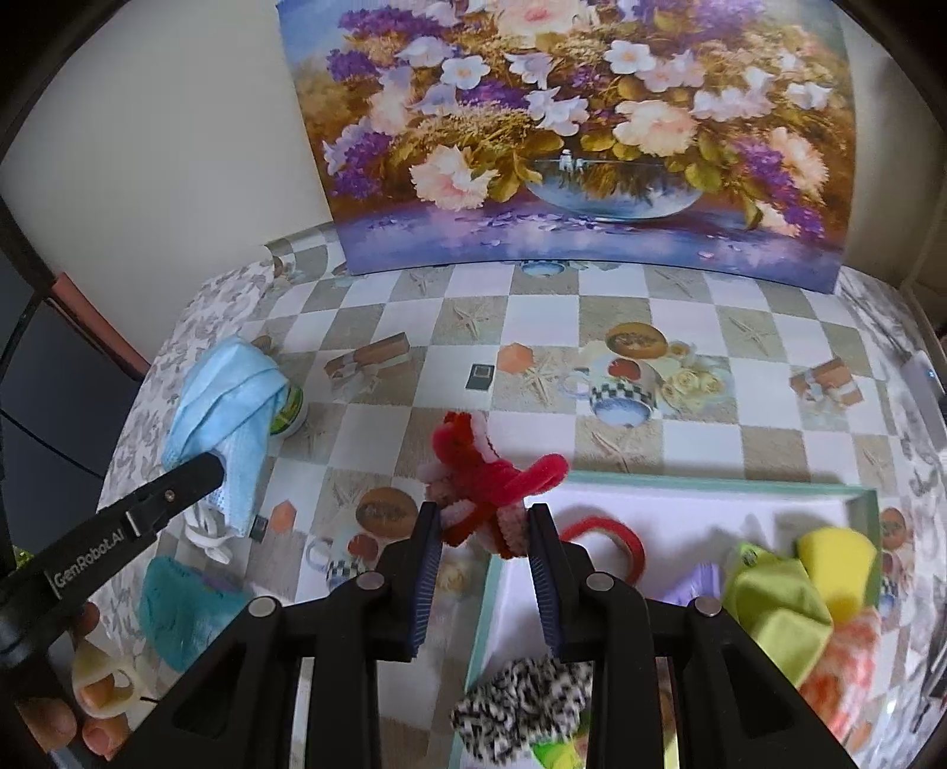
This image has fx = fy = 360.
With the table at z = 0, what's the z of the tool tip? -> About 11.2 centimetres.
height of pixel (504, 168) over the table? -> About 9.6 centimetres.
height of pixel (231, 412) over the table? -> About 14.8 centimetres.
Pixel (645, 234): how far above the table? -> About 3.1 centimetres.
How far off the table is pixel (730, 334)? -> About 0.0 centimetres.
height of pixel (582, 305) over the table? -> About 0.0 centimetres.
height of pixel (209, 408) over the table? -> About 15.6 centimetres.
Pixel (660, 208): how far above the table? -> About 5.8 centimetres.
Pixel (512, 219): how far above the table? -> About 4.4 centimetres.
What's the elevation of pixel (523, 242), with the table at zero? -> About 2.1 centimetres.
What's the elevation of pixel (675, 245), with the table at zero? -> About 2.3 centimetres.
